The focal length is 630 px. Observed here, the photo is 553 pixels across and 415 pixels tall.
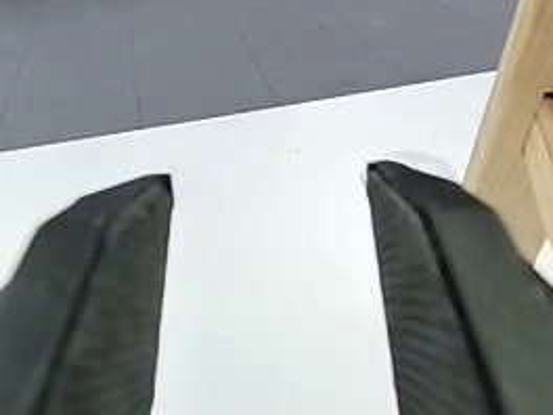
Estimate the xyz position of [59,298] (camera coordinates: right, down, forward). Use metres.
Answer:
(-0.022, 0.009, 0.063)

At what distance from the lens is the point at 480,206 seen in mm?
79

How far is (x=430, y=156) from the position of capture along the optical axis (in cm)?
43.4

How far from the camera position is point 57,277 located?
66mm

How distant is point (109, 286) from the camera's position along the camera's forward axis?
7.0cm

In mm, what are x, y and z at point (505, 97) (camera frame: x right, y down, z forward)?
(73, -36, 205)

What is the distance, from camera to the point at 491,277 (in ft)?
0.220

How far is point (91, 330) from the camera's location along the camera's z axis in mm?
64

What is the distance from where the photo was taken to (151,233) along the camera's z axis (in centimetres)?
8.8

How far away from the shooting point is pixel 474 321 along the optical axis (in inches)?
2.48

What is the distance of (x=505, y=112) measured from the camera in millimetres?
207

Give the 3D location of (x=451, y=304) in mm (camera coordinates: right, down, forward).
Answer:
(17, 10, 65)
